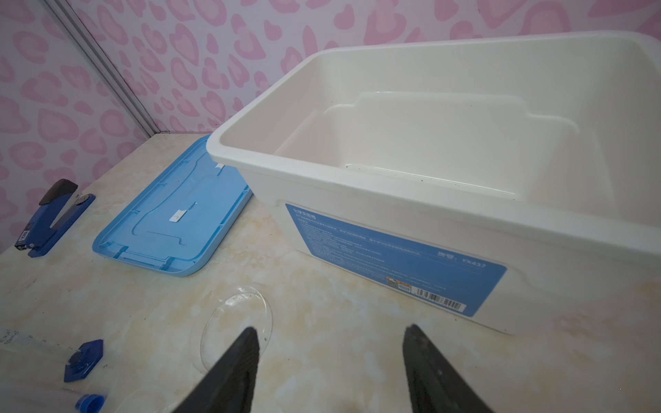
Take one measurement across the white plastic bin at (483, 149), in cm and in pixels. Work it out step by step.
Real size ~ 27.0 cm
Edges: (430, 42), (447, 310)
Size in the image = sqrt((447 - 430)**2 + (310 - 42)**2) = 269 px
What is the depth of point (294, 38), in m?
0.44
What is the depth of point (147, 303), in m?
0.32
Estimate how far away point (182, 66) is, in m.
0.56
